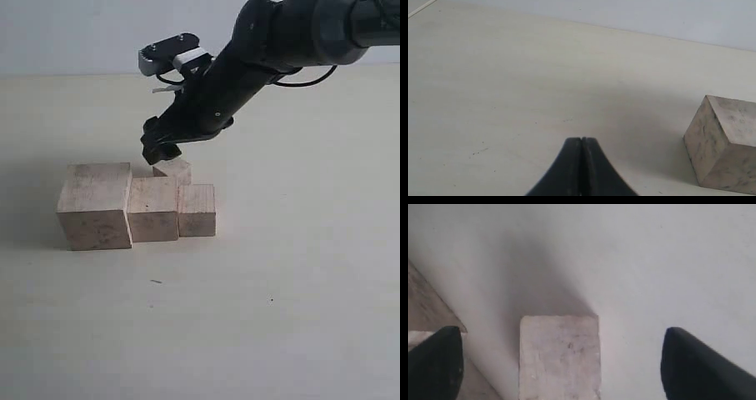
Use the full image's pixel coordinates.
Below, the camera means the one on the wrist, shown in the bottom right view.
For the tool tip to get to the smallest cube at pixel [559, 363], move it 0.0 centimeters left, 2.3 centimeters down and 1.9 centimeters forward.
